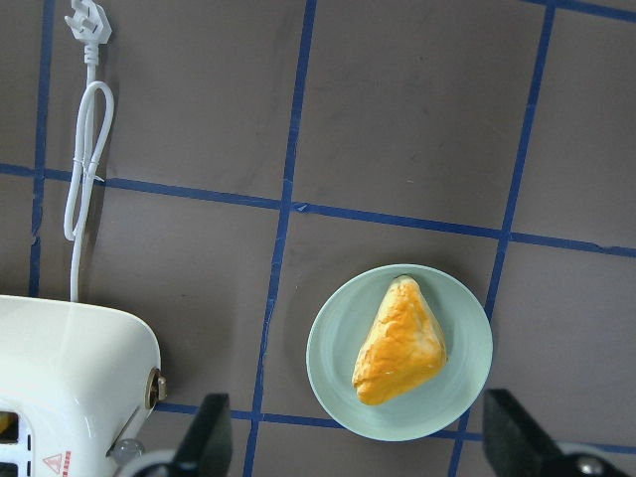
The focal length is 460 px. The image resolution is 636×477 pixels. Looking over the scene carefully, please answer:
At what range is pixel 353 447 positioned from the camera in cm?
52.8

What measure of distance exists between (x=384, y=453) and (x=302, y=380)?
133mm

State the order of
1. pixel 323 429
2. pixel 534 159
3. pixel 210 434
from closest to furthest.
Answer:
pixel 210 434, pixel 534 159, pixel 323 429

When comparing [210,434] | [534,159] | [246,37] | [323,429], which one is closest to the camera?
[210,434]

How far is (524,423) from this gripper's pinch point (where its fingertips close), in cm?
5.9

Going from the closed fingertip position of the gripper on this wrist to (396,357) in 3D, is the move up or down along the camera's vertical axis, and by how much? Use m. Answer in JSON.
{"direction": "down", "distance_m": 0.062}

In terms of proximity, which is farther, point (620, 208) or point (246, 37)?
point (620, 208)

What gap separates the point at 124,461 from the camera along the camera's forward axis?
356mm

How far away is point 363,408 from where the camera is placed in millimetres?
506

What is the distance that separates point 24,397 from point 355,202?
32.5 centimetres

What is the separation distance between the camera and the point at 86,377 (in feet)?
1.149

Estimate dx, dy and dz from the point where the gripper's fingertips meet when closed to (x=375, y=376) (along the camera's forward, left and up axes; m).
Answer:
(0.308, -0.041, -0.083)

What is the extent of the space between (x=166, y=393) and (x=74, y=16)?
1.271 ft

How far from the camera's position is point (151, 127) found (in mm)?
452

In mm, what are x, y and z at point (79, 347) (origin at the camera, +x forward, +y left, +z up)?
(373, 199, -91)

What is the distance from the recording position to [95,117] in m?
0.446

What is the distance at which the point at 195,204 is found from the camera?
0.468 metres

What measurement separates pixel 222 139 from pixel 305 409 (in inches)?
12.13

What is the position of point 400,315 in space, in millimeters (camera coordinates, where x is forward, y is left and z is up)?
(458, -77, -80)

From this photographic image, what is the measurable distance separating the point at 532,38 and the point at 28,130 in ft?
1.657

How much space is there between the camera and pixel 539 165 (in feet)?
1.575

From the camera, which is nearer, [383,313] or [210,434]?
[210,434]

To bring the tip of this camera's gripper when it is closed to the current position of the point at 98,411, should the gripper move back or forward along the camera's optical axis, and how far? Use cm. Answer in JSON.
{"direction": "forward", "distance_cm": 19.0}

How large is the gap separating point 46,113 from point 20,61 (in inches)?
2.07

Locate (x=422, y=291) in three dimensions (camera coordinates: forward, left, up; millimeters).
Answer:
(487, -105, -60)

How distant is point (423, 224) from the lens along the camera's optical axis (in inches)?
19.09
